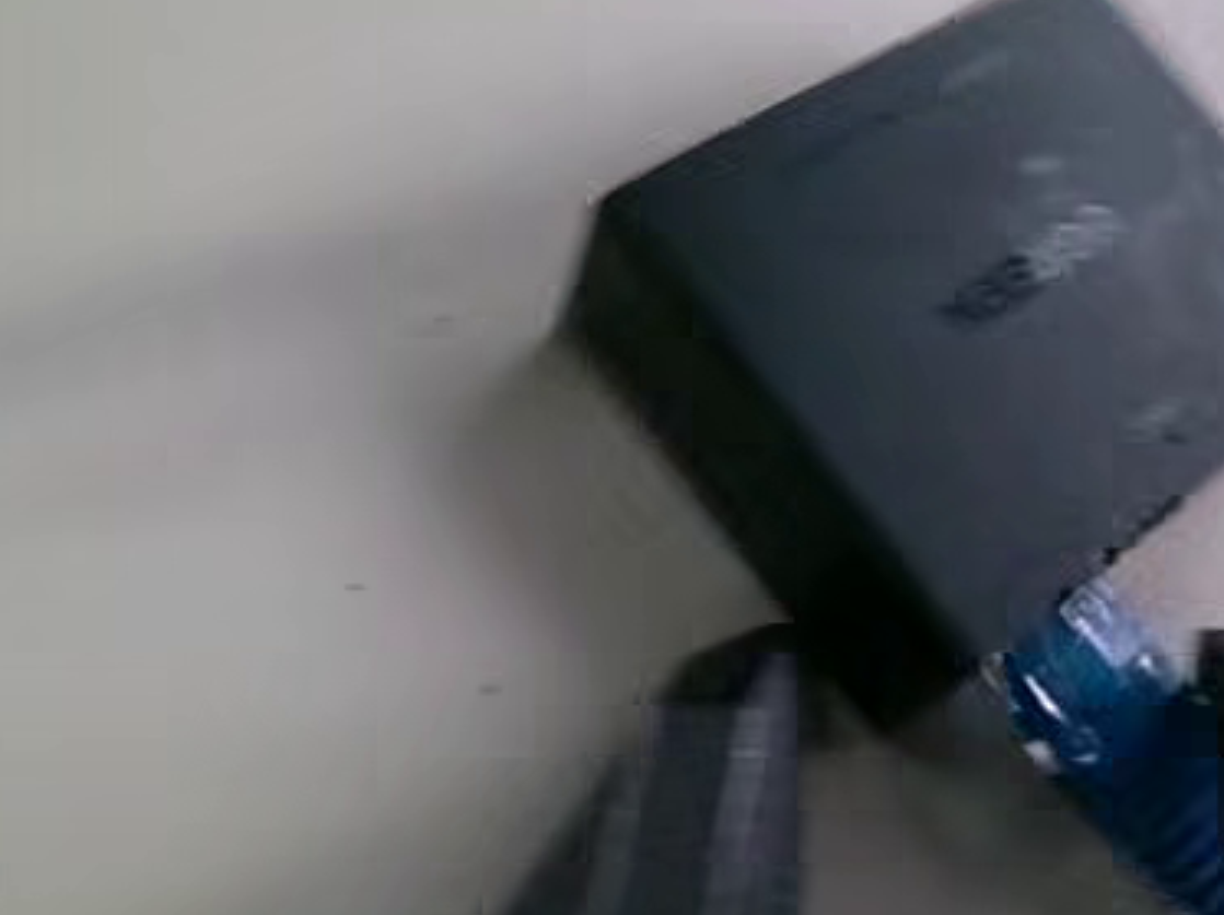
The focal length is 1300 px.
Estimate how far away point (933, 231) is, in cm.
10.0
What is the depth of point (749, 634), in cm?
10.2
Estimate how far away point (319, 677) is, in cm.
9.4
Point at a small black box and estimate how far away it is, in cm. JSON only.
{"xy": [953, 313], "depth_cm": 9.8}
